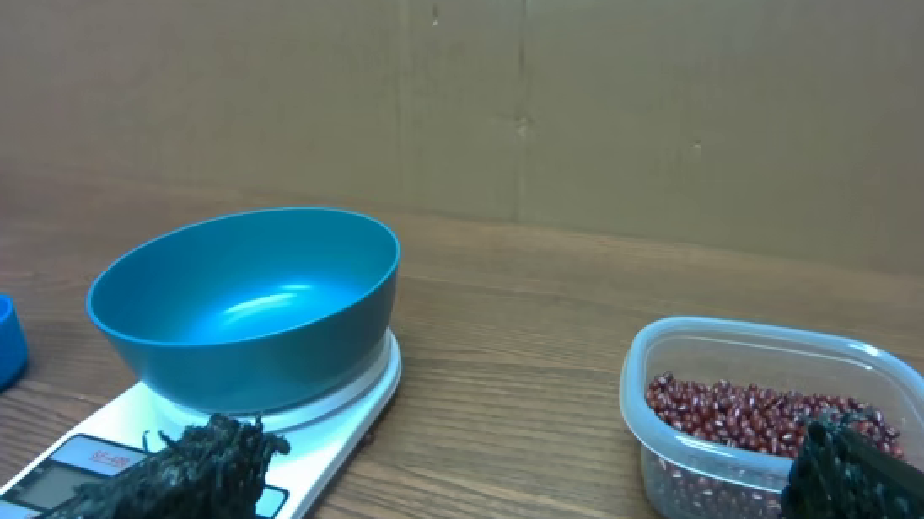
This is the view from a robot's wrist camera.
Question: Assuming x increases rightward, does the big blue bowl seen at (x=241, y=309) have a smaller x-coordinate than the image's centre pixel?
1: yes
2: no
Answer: 1

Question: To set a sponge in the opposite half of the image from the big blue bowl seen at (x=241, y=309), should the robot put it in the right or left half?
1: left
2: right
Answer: 2

